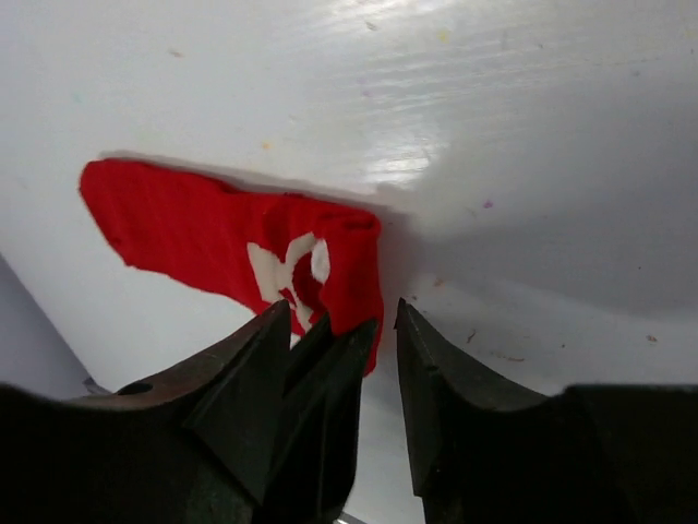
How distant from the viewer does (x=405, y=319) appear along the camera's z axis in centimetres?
13.4

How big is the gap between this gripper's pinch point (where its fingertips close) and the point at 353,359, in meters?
0.033

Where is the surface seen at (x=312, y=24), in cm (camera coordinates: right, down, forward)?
(-1.5, -7.9, 14.3)

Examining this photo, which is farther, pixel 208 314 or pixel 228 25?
pixel 208 314

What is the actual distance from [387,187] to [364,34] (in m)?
0.052

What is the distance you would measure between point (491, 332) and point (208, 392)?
0.409ft

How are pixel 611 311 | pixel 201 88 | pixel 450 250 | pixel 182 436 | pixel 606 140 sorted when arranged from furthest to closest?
pixel 201 88 → pixel 450 250 → pixel 611 311 → pixel 606 140 → pixel 182 436

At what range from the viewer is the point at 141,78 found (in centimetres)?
20.6

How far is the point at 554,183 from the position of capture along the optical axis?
127 mm

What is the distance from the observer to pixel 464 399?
68 mm

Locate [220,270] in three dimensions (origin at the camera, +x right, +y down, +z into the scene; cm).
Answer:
(-7.8, 0.6, 24.3)

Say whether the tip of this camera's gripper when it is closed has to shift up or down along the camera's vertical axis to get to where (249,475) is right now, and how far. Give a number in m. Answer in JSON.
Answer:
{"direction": "down", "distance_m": 0.032}

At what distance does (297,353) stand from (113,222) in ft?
0.646

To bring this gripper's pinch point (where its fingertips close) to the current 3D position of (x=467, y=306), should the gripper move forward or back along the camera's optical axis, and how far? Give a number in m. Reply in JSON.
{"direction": "forward", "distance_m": 0.021}

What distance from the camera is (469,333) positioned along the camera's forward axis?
178mm

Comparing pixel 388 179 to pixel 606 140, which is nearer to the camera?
pixel 606 140

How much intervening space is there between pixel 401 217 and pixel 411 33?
6.4 cm

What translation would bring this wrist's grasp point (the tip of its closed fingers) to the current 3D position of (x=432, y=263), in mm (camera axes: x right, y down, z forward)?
(35, -17, 20)

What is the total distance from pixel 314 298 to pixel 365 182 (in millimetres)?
57

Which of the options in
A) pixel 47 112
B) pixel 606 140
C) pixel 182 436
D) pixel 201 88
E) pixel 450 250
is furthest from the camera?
pixel 47 112

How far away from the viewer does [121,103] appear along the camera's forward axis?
226 mm

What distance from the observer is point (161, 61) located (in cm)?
19.3

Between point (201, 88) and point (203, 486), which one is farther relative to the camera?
point (201, 88)

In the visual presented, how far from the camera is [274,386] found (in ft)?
0.416

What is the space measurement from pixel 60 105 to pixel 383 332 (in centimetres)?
24.2

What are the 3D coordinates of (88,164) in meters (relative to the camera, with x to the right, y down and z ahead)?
(-0.174, -0.062, 0.275)

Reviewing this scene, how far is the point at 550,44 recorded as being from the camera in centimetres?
10.9
